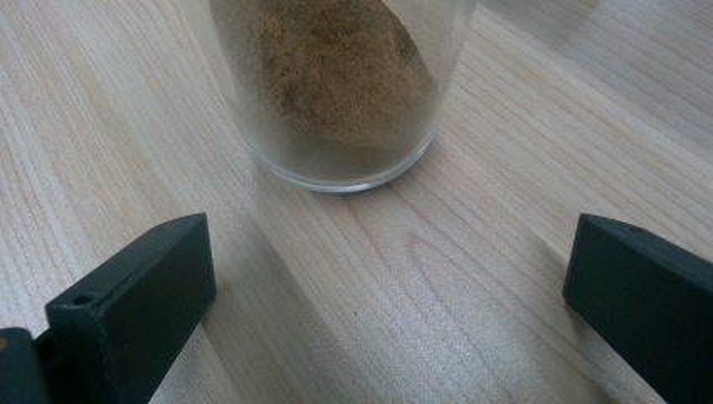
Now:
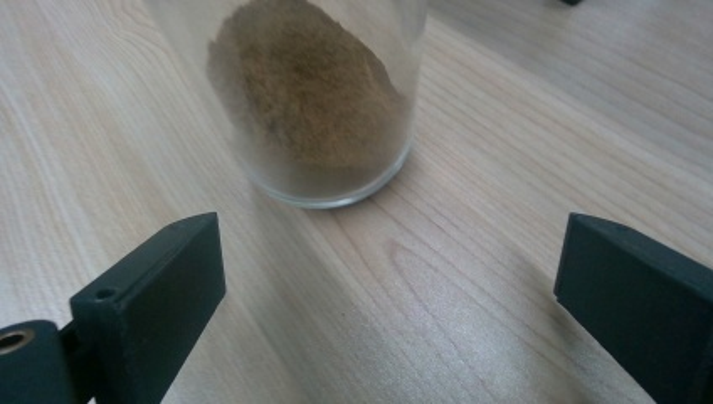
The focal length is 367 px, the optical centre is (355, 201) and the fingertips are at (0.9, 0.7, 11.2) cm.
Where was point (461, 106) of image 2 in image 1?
[488, 88]
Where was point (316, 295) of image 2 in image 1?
[326, 289]
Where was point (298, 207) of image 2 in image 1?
[307, 190]
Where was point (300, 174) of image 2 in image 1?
[317, 151]
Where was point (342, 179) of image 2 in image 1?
[363, 160]
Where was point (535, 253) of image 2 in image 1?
[566, 253]
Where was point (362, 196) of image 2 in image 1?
[381, 181]
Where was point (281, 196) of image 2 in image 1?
[289, 175]
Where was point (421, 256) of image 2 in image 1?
[443, 251]
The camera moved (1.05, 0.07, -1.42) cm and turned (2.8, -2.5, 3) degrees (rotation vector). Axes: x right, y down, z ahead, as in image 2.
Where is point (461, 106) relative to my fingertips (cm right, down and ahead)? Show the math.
In image 1: (488, 88)
Lens distortion: small
Corrected for the turn = (488, 88) rotated by (-2.8, 2.5, -3) degrees = (499, 98)
Shift in x = 499 - 461 = 38 px
Pixels from centre = 499 - 355 = 144 px
Depth = (focal length · move right - pixels from centre · move ahead) / shift = (367 · 1.05 - 144 · (-1.42)) / 38 = (385.35 - (-204.48)) / 38 = 589.83 / 38 = 15.5 cm
Right of the camera = (x - centre x) · depth / focal length = (461 - 355) · 15.5 / 367 = 4.5 cm
Down from the camera = (y - centre y) · depth / focal length = (106 - 201) · 15.5 / 367 = -4.0 cm
From the fingertips = (right, down, depth) - fingertips = (4.5, -4.0, 15.5) - (0.9, 0.7, 11.2) = (3.6, -4.7, 4.3) cm
Between the fingers? no
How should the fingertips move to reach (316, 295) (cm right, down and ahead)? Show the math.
In image 1: (326, 289)
Lens distortion: small
Corrected for the turn = (326, 289) rotated by (-2.8, 2.5, -3) degrees = (347, 309)
Shift in x = 347 - 316 = 31 px
Pixels from centre = 347 - 355 = -8 px
Depth = (focal length · move right - pixels from centre · move ahead) / shift = (367 · 1.05 - (-8) · (-1.42)) / 31 = (385.35 - 11.36) / 31 = 373.99 / 31 = 12.1 cm
Right of the camera = (x - centre x) · depth / focal length = (316 - 355) · 12.1 / 367 = -1.3 cm
Down from the camera = (y - centre y) · depth / focal length = (295 - 201) · 12.1 / 367 = 3.1 cm
From the fingertips = (right, down, depth) - fingertips = (-1.3, 3.1, 12.1) - (0.9, 0.7, 11.2) = (-2.2, 2.4, 0.9) cm
Between the fingers? no
